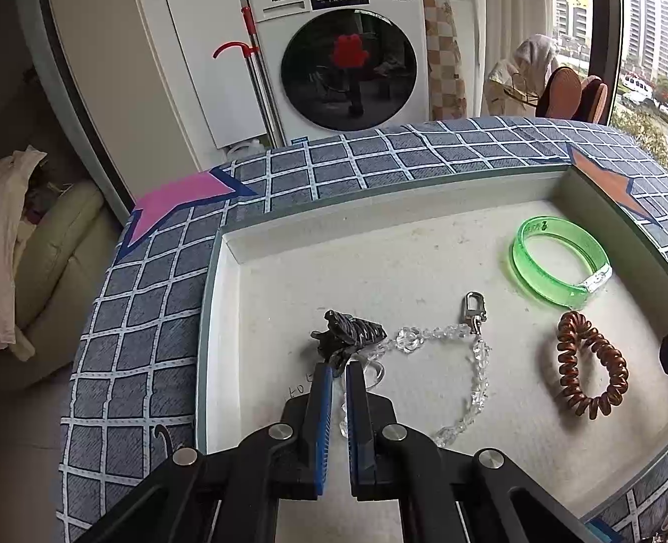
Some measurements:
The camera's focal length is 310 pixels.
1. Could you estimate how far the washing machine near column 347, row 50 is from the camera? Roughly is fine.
88 cm
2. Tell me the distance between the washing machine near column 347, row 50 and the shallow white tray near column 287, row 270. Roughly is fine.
103 cm
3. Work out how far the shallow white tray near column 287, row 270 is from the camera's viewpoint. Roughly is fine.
21 cm
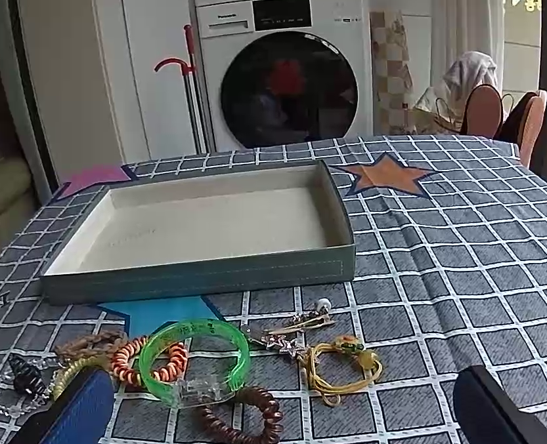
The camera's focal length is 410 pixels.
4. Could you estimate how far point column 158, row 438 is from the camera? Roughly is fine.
22 cm
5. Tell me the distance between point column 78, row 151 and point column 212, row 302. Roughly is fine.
107 cm
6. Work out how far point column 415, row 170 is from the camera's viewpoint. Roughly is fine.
54 cm
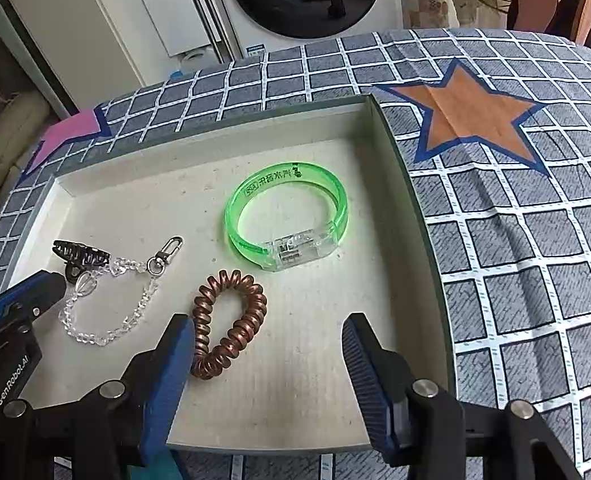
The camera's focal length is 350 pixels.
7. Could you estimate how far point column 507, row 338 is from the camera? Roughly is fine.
15 cm
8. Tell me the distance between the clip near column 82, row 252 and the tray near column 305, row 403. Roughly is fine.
18 cm
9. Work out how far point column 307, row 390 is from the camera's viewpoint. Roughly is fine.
16 cm
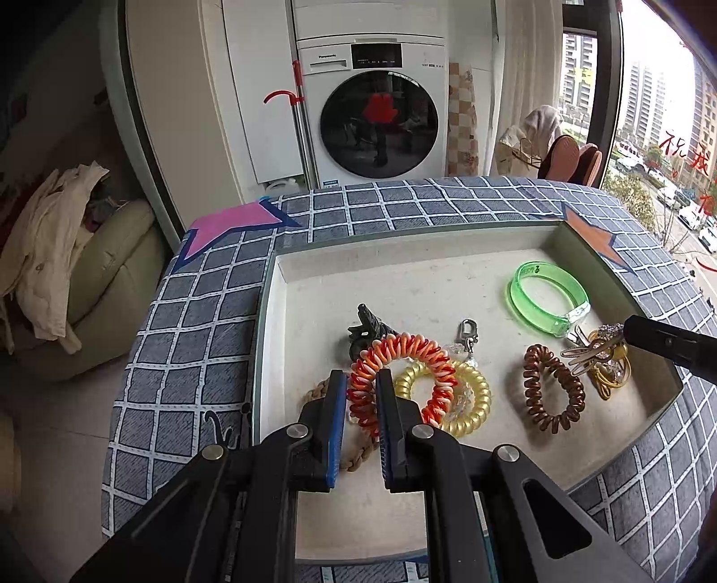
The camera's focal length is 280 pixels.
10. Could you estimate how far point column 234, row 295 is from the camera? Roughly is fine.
23 cm
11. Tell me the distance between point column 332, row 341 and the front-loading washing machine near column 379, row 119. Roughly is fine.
108 cm
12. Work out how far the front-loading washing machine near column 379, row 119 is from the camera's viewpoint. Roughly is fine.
93 cm
